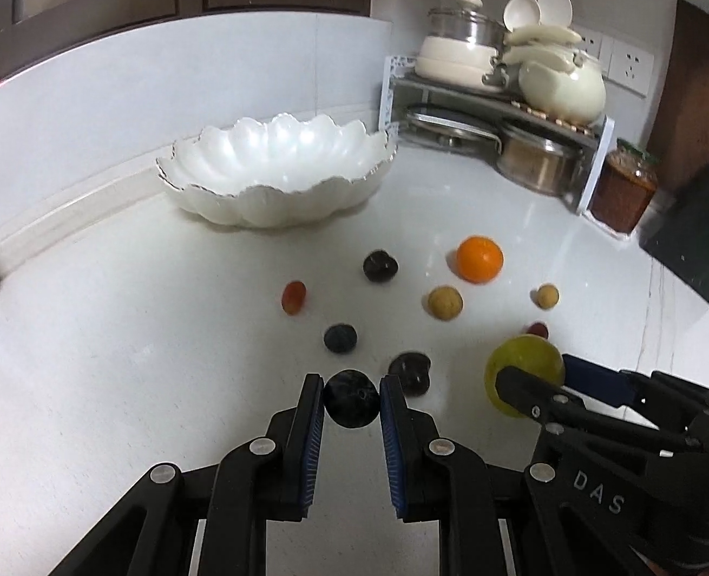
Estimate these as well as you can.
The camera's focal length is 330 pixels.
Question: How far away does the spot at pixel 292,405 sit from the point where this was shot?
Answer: 19.5 centimetres

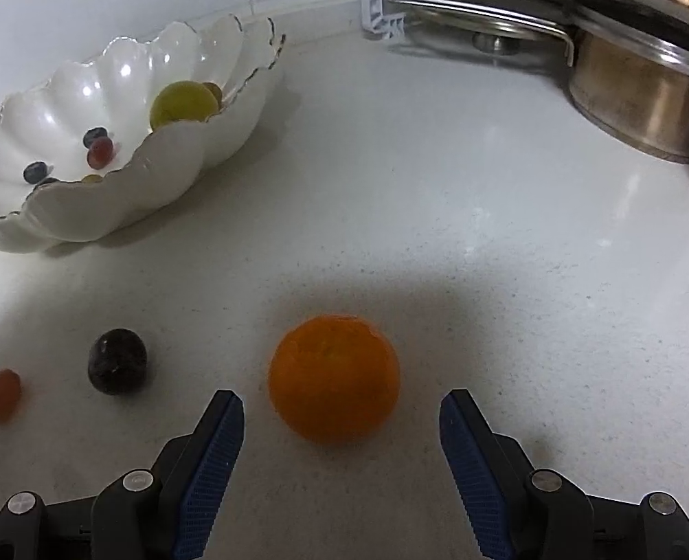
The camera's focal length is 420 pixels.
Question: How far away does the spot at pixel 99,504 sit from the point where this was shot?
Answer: 6.2 centimetres

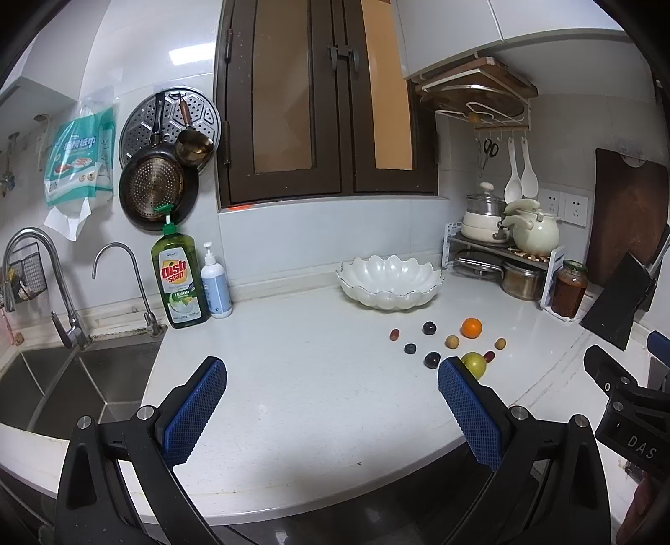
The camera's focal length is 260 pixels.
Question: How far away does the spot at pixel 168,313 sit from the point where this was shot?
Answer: 52.7 centimetres

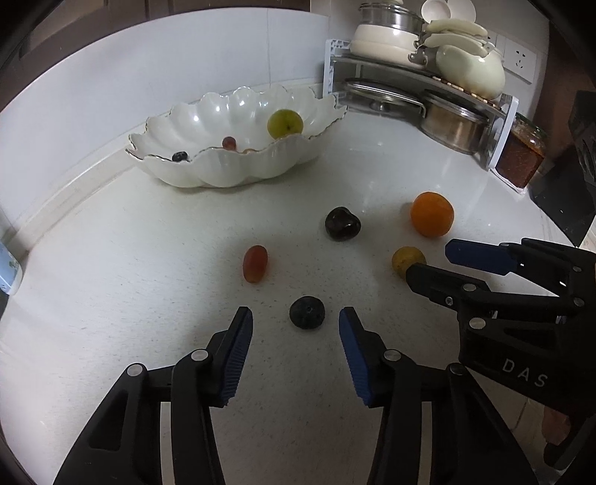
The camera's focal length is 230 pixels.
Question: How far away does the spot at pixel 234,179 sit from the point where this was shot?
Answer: 20.1 centimetres

